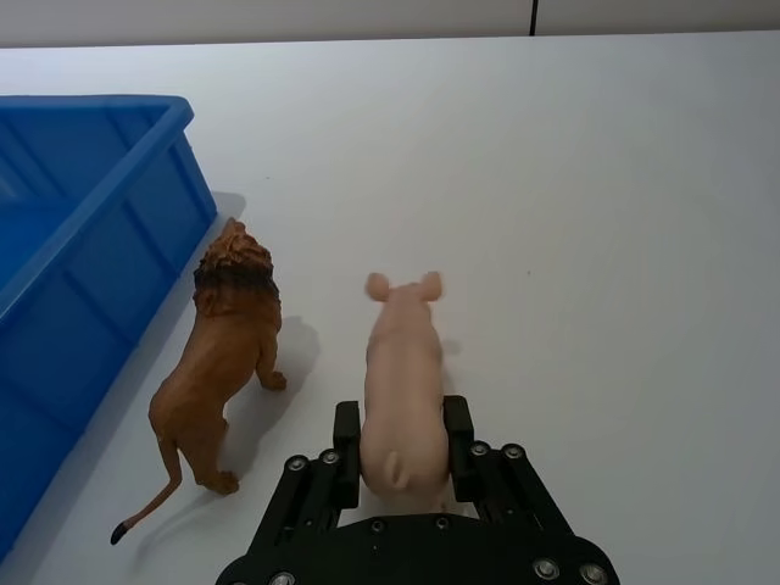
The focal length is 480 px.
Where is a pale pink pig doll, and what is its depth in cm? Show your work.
Pixel: (405, 388)
Opposite edges: (364, 394), (443, 391)
Size in pixels = sqrt((443 - 364)^2 + (394 - 391)^2) = 79 px
True size: about 2.7 cm
Depth = focal length * true size / size in pixels = 480 * 2.7 / 79 = 16.4 cm
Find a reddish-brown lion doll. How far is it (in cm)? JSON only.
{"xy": [227, 355], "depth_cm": 17.6}
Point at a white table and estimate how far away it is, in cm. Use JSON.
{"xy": [611, 184], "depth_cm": 28.5}
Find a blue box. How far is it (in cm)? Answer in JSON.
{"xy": [73, 279], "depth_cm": 19.7}
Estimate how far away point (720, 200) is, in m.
0.27
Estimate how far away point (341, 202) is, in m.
0.30
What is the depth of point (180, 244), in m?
0.27
